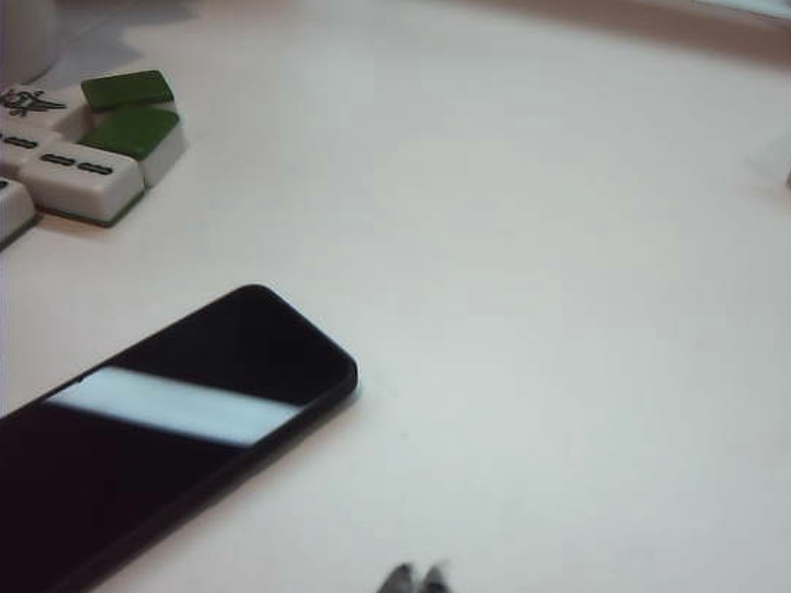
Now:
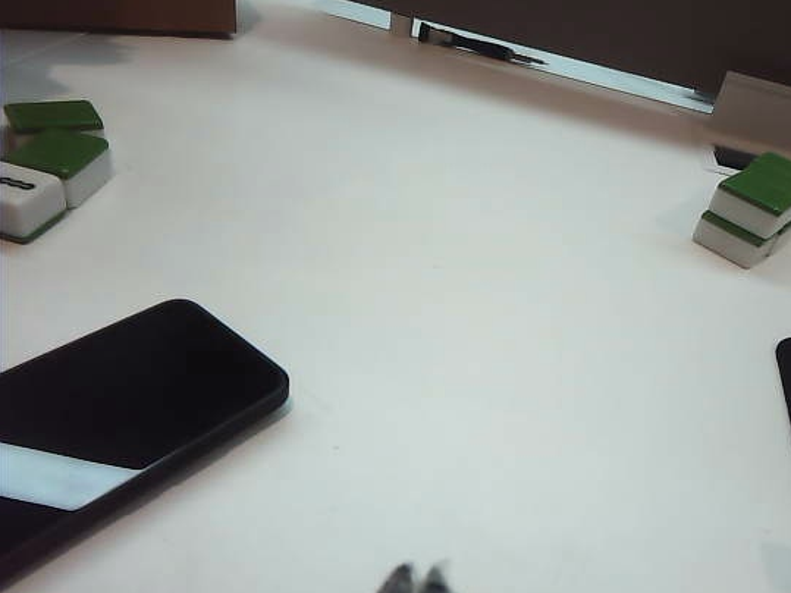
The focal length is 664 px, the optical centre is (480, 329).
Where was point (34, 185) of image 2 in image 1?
[112, 169]
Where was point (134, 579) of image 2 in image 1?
[220, 570]
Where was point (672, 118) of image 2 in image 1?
[771, 33]
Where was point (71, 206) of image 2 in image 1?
[148, 185]
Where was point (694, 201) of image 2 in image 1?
[790, 135]
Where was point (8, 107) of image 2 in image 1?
[84, 84]
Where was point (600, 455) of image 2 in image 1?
[671, 441]
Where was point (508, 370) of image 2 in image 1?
[577, 347]
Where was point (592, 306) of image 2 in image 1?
[669, 270]
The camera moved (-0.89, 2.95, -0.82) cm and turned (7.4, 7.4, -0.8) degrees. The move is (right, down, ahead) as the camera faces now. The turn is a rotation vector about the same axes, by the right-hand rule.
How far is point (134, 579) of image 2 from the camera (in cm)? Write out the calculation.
Match in image 1: (220, 570)
Lens distortion: small
Corrected for the turn = (220, 570) rotated by (-7.4, -7.4, 0.8) degrees = (91, 688)
Parallax in y = 688 - 579 = 109 px
Pixels from centre = 688 - 329 = 359 px
Depth = (focal length * move down - pixels from centre * move ahead) / parallax = (664 * 2.95 - 359 * (-0.82)) / 109 = (1958.8 - (-294.38)) / 109 = 2253.18 / 109 = 20.7 cm
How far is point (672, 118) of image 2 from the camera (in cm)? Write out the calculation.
Match in image 1: (771, 33)
Lens distortion: small
Corrected for the turn = (771, 33) rotated by (-7.4, -7.4, 0.8) degrees = (666, 145)
Parallax in y = 145 - 118 = 27 px
Pixels from centre = 145 - 329 = -184 px
Depth = (focal length * move down - pixels from centre * move ahead) / parallax = (664 * 2.95 - (-184) * (-0.82)) / 27 = (1958.8 - 150.88) / 27 = 1807.92 / 27 = 67.0 cm
